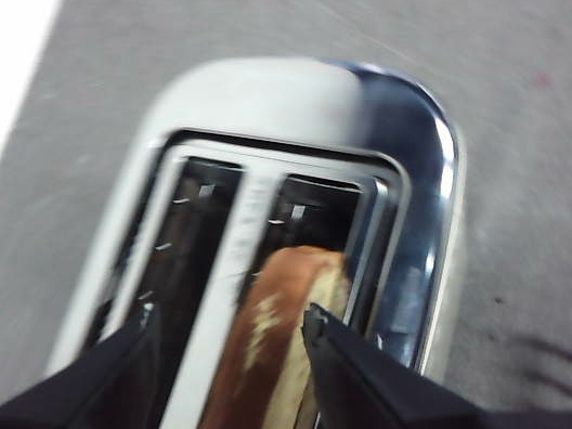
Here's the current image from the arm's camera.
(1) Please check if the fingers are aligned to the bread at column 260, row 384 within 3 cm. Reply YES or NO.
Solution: NO
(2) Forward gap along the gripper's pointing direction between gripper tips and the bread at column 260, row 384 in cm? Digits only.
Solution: 3.1
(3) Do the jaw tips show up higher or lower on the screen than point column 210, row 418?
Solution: higher
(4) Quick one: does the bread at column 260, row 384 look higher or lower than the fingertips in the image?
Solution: lower
